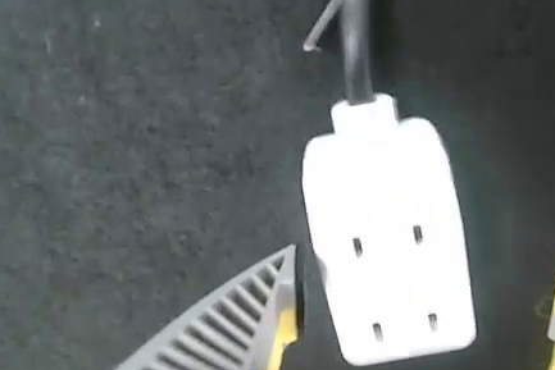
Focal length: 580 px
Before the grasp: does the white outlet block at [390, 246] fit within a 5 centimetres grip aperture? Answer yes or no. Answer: yes
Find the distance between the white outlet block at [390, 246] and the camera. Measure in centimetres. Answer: 10.8 centimetres
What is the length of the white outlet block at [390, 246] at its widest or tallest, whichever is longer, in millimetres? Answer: 50 millimetres
